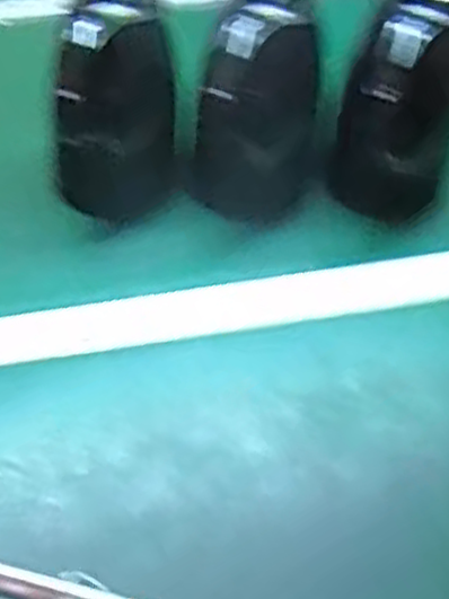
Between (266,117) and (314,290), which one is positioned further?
(266,117)

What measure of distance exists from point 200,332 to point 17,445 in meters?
0.180

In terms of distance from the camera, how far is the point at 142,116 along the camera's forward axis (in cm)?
86.4

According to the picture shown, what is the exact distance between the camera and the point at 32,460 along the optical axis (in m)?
0.631

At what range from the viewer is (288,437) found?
0.657 metres

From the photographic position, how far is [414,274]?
78.7 cm

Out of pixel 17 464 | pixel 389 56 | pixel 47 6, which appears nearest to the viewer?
pixel 17 464

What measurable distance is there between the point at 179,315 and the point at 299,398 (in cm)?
12.5

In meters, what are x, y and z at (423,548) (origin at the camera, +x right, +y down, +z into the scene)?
(0.136, 0.171, 0.618)

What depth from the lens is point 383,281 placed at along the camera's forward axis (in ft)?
2.553

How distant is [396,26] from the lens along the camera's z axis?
72.1cm

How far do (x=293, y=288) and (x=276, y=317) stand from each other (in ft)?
0.107

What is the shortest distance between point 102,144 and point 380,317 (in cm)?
32.3

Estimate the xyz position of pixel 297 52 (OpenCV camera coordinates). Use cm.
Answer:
(6.7, -22.9, 80.0)

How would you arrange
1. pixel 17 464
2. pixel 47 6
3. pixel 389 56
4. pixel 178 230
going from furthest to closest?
pixel 47 6
pixel 178 230
pixel 389 56
pixel 17 464

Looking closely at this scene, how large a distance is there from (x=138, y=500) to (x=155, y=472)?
0.079ft

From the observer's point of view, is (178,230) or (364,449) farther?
(178,230)

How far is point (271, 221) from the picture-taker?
818 mm

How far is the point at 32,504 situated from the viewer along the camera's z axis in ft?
2.005

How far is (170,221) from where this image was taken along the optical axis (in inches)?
32.40

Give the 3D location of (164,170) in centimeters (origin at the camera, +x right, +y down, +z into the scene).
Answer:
(-6.1, -13.0, 86.8)

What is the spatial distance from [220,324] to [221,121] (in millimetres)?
216

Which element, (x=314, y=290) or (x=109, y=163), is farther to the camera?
(x=109, y=163)
